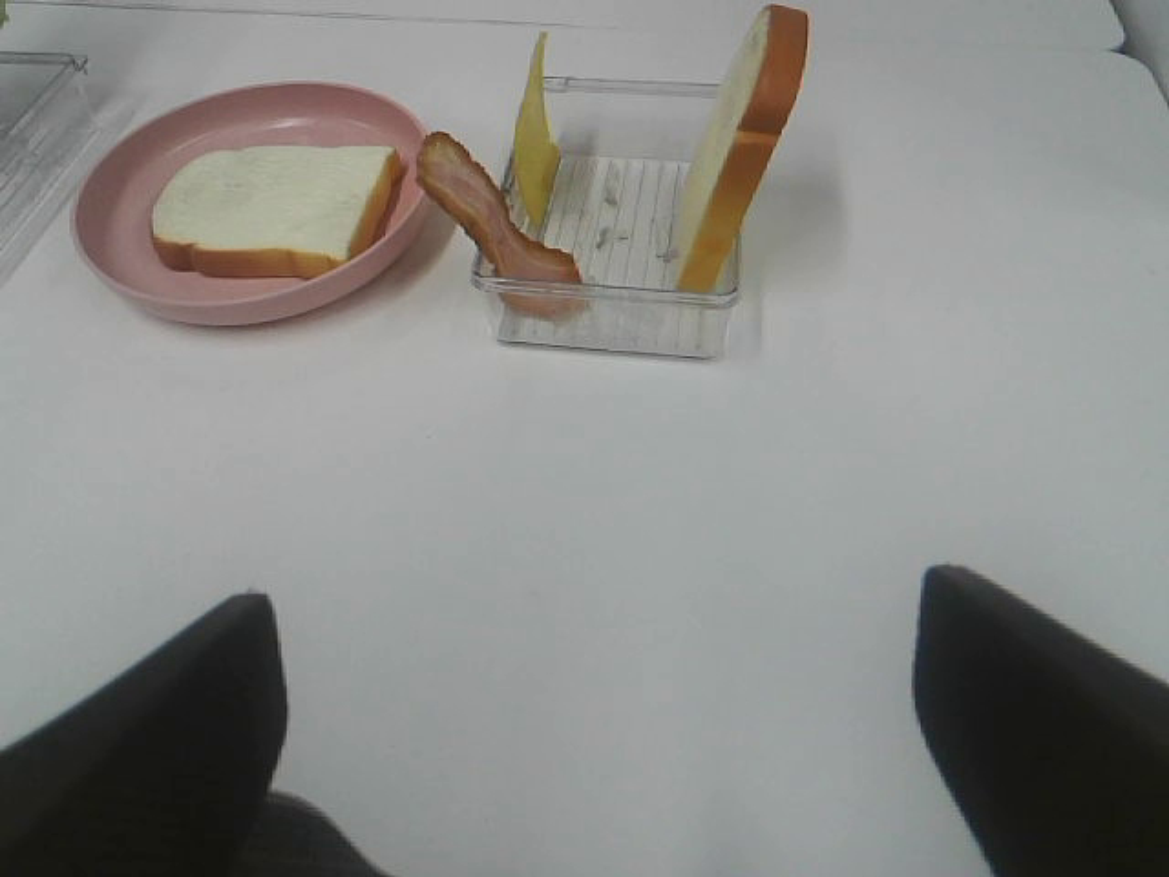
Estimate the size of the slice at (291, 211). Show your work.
Physical size: about 12.8 cm
Endpoints: (154, 211), (386, 211)
Apparent size = 386 - 154 = 232 px
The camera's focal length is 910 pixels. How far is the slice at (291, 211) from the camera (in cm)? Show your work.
Depth = focal length * physical size / apparent size = 910 * 12.8 / 232 = 50.2 cm
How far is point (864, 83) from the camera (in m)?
0.63
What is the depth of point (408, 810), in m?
0.33
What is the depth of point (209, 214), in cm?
51.6
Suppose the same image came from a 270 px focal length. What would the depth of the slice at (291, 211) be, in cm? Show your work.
Depth = focal length * physical size / apparent size = 270 * 12.8 / 232 = 14.9 cm
